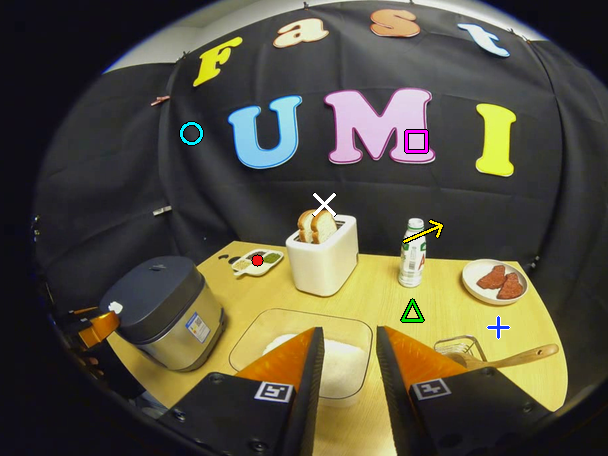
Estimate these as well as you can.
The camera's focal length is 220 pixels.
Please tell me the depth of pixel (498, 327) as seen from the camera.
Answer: around 27.6 cm
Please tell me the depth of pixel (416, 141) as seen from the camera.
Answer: around 62.3 cm
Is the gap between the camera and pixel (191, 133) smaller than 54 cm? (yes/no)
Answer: no
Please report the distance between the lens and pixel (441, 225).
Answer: around 69.6 cm
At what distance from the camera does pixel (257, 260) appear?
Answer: around 74.0 cm
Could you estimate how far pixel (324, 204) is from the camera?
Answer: around 84.5 cm
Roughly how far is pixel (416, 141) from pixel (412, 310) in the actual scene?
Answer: around 62.7 cm
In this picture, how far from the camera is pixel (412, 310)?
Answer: around 43.4 cm
